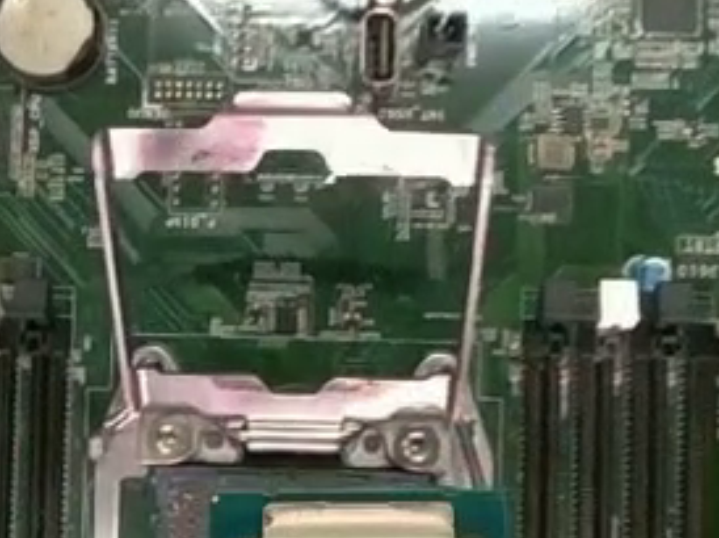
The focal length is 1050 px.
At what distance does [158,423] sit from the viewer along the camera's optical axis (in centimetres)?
19.3

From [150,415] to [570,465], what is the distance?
0.080 m

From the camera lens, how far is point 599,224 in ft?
0.673

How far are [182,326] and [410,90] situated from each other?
0.210 feet

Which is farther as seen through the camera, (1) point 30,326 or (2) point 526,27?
(2) point 526,27

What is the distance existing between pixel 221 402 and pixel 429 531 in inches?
1.97

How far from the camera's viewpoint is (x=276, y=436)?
193 mm

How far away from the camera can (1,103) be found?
20.2cm

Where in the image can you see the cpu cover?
(371, 150)

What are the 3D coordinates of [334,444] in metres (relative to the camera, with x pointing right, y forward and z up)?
(-0.005, 0.194, -0.033)

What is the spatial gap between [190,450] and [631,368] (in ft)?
0.276

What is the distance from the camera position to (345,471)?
194 mm

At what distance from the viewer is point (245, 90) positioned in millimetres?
202

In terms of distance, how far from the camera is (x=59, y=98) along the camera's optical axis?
0.202 metres

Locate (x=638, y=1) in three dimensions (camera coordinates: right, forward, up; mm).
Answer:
(55, 208, 53)

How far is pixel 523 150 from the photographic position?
0.674ft

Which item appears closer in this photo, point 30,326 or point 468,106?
point 30,326
